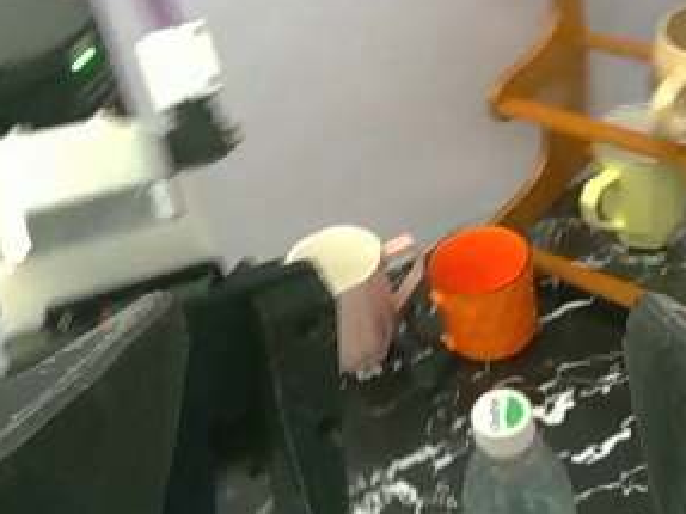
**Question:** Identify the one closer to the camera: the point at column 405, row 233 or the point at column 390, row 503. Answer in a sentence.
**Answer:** Between the point at column 405, row 233 and the point at column 390, row 503, the lens is nearest to the point at column 390, row 503.

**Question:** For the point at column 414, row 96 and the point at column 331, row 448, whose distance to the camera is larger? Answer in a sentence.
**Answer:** In terms of distance to the camera, between the point at column 414, row 96 and the point at column 331, row 448 the larger belongs to the point at column 414, row 96.

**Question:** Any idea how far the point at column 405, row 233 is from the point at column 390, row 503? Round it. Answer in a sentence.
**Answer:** Between the point at column 405, row 233 and the point at column 390, row 503, the distance is 34 cm.

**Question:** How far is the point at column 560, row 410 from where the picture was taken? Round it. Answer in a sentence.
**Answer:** From where the picture was taken, the point at column 560, row 410 is about 76 cm away.

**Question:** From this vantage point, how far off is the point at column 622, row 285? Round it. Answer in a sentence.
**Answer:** From the viewpoint of this photo, the point at column 622, row 285 is 82 cm away.

